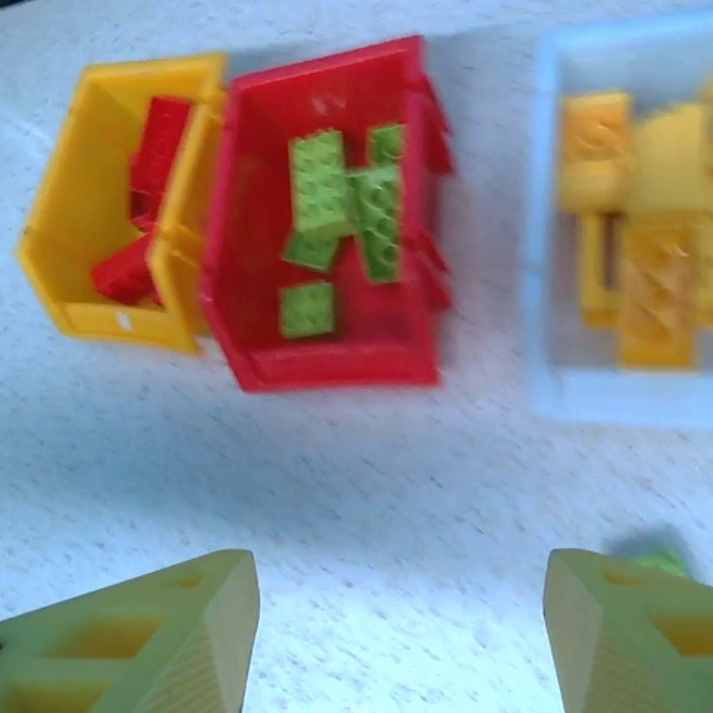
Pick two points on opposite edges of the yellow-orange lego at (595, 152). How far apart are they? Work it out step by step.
Actual size ≈ 5.8 cm
Opposite edges: (595, 95), (595, 211)
Apparent size = 211 - 95 = 116 px
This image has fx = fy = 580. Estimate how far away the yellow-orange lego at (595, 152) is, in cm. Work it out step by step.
Depth = focal length * actual size / apparent size = 580 * 5.8 / 116 = 29.0 cm
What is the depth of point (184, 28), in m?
0.493
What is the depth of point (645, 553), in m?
0.273
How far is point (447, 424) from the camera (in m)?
0.322
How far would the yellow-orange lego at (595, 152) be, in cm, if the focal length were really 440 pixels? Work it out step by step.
Depth = focal length * actual size / apparent size = 440 * 5.8 / 116 = 22.0 cm
